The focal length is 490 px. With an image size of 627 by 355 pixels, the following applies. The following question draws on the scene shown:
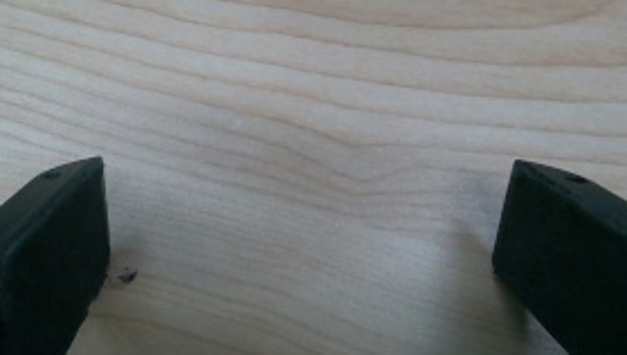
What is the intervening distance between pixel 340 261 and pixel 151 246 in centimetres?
4.0

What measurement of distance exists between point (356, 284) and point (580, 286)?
0.041 meters

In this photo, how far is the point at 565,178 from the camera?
3.37 inches

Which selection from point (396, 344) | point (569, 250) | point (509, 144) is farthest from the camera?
point (509, 144)

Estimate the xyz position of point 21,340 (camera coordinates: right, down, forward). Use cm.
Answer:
(-3.8, 2.1, 5.9)

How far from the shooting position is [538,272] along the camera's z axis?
0.085m

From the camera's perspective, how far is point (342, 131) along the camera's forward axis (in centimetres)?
11.9

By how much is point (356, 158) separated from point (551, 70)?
0.193ft

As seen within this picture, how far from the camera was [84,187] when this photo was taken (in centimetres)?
7.8

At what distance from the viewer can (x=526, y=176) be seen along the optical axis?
0.087 metres

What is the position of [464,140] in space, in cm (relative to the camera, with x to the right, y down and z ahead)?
(3.5, -0.9, 12.1)

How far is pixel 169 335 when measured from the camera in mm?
94

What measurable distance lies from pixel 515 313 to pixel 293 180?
5.3cm

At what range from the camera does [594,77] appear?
0.439ft

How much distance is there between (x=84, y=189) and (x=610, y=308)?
3.14 inches

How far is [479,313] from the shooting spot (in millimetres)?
103

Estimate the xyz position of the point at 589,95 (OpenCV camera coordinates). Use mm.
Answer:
(69, -21, 131)

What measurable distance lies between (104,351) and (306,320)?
40 mm

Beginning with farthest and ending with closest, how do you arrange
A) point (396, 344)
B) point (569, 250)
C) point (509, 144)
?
1. point (509, 144)
2. point (396, 344)
3. point (569, 250)

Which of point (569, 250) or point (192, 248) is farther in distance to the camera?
point (192, 248)

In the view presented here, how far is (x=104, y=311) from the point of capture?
0.095m

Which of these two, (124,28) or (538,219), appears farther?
(124,28)

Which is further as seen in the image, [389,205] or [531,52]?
[531,52]
